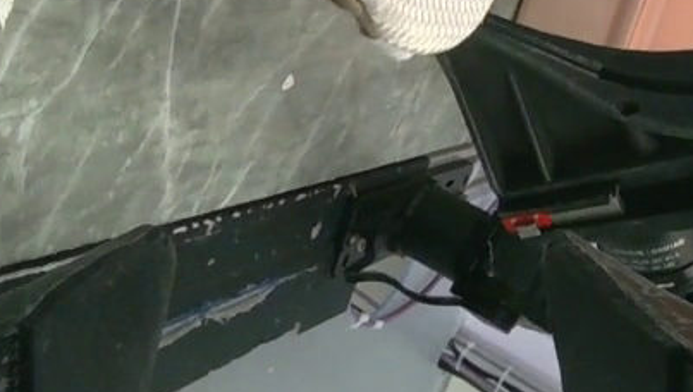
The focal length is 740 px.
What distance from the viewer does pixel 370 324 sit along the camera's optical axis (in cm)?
65.3

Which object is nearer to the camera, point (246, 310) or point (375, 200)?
point (246, 310)

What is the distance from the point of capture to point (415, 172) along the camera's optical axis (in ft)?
1.938

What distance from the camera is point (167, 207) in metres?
0.376

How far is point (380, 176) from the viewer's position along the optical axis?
550mm

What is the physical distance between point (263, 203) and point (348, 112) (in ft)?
0.273

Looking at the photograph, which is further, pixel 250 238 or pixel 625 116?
pixel 250 238

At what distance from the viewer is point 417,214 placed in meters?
0.581

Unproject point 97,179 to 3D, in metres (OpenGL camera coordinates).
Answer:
(-0.108, 0.008, -0.330)

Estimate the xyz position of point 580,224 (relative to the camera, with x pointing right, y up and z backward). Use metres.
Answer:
(0.093, -0.011, -0.290)

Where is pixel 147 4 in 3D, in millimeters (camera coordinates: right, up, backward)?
(-82, 79, -307)

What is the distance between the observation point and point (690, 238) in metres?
0.281

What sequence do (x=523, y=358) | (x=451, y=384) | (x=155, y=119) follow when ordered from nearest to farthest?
(x=155, y=119)
(x=523, y=358)
(x=451, y=384)

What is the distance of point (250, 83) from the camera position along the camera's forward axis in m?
0.383

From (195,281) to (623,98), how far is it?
0.256 m

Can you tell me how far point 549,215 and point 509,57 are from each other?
0.215 ft

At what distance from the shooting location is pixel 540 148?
289 millimetres

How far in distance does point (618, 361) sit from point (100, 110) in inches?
10.29

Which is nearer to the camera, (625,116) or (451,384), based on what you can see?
(625,116)

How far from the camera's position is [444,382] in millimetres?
983

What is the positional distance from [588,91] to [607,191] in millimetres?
39

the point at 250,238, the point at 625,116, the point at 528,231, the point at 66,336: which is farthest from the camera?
the point at 250,238

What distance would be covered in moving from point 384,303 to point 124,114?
0.382m
